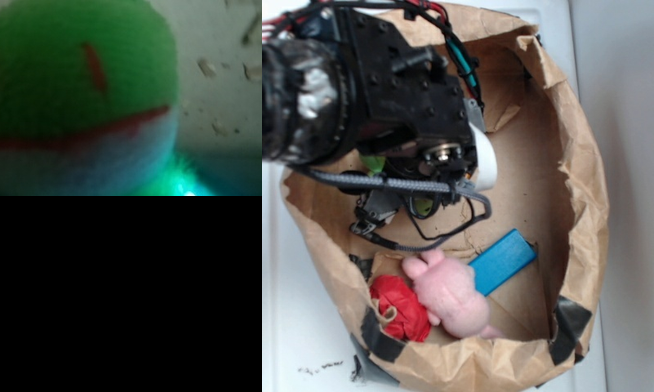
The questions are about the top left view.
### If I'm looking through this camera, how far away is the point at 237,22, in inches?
I'd estimate 2.7 inches.

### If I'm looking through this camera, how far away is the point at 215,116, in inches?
I'd estimate 2.8 inches.

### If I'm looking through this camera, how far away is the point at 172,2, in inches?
I'd estimate 2.6 inches.

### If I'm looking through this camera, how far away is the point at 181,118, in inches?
I'd estimate 2.8 inches.

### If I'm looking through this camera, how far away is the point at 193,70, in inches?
I'd estimate 2.8 inches.

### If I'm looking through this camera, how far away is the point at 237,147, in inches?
I'd estimate 2.9 inches.

